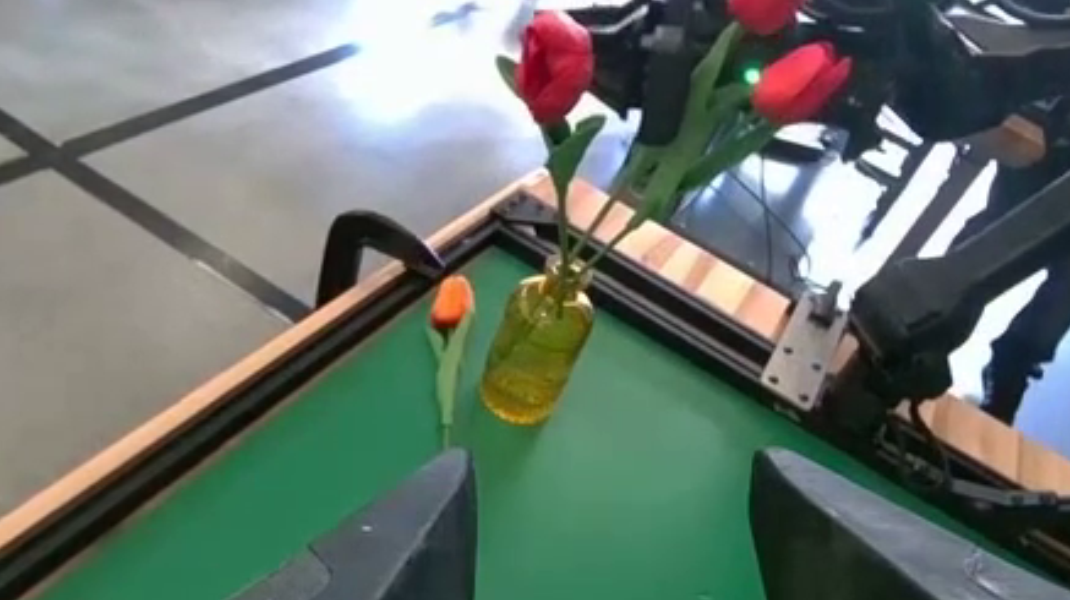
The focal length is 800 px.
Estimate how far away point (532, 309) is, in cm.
55.7
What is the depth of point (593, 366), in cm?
67.7
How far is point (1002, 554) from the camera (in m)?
0.659
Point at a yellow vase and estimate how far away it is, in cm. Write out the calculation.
Location: (547, 322)
Opposite edges: (508, 419), (569, 266)
Size in pixels = √((569 − 508)² + (419 − 266)²) = 165 px
Real size ≈ 12.5 cm
Depth = focal length × real size / size in pixels = 800 × 12.5 / 165 = 60.6 cm
